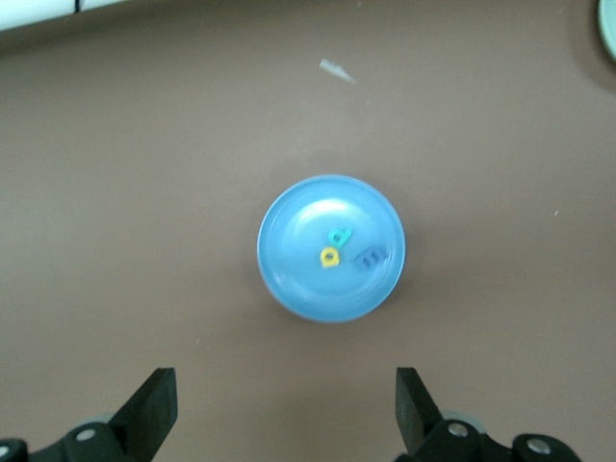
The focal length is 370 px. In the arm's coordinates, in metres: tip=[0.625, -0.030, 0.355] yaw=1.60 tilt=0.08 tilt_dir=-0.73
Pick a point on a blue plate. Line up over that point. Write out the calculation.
Blue plate: pixel (330, 244)
Going straight down, the gripper lands at: (318, 242)
Offset right in the image ≈ 0.017 m
Offset up in the image ≈ -0.003 m
Image right, in the arm's axes = (cos(yaw), sin(yaw)) = (cos(1.60), sin(1.60)) = (-0.029, 1.000)
Image up, in the arm's axes = (-sin(yaw), cos(yaw)) = (-1.000, -0.029)
Move = offset right * image right + offset up * image up = 0.017 * (-0.029, 1.000) + (-0.003) * (-1.000, -0.029) = (0.003, 0.017) m
New position = tip + move = (0.625, -0.030) + (0.003, 0.017) = (0.628, -0.013) m
Length of the move = sqrt(0.003^2 + 0.017^2) = 0.017 m
Lined up to begin with (within 0.02 m)? 0.017 < 0.02, so yes
